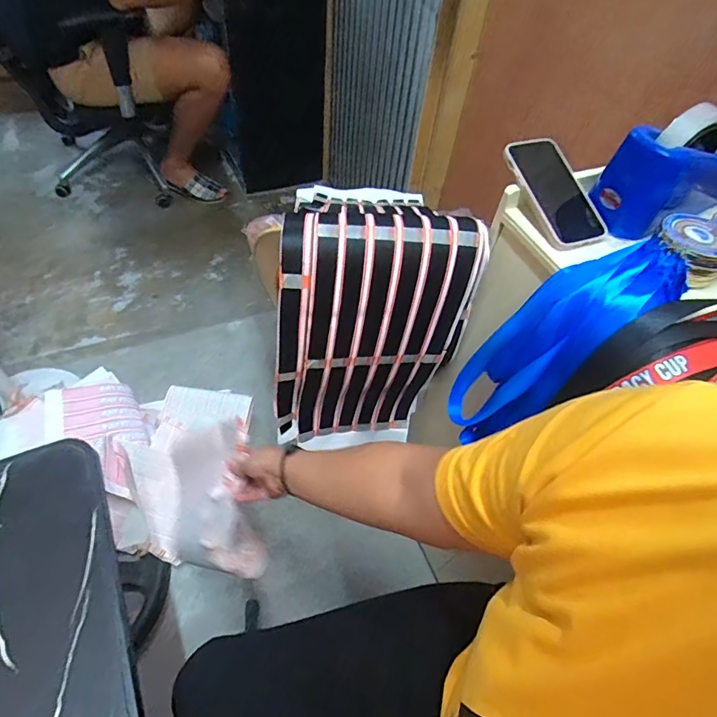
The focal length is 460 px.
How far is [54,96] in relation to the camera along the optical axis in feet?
6.036

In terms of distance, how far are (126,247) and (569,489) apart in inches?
72.17

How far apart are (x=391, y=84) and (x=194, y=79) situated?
0.726 m

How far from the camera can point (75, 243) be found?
5.677ft

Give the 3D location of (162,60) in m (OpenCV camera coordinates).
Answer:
(-0.671, -1.021, 1.581)

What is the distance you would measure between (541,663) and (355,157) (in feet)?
6.098

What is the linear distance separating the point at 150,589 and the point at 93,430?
39.3cm

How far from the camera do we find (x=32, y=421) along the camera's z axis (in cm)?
109.5

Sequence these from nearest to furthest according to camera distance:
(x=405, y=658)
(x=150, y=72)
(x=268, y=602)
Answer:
(x=405, y=658)
(x=268, y=602)
(x=150, y=72)

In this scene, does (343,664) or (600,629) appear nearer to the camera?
(600,629)

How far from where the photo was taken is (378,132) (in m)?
1.616

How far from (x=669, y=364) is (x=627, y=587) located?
29.5 cm

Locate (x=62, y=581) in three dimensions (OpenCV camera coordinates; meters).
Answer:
(-0.253, 0.190, 0.394)

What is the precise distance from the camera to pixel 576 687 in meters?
0.207

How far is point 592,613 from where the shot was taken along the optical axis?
0.688ft

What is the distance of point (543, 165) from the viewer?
57.9 cm

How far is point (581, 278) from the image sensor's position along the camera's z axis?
48.8cm

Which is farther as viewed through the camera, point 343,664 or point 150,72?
point 150,72

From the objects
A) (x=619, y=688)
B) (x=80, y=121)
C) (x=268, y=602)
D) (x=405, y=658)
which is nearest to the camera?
(x=619, y=688)

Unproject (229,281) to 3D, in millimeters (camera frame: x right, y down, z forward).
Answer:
(-447, -267, 1606)

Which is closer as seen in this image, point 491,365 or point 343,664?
point 343,664

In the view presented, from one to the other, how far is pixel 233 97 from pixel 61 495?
6.286ft

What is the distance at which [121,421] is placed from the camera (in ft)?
3.703
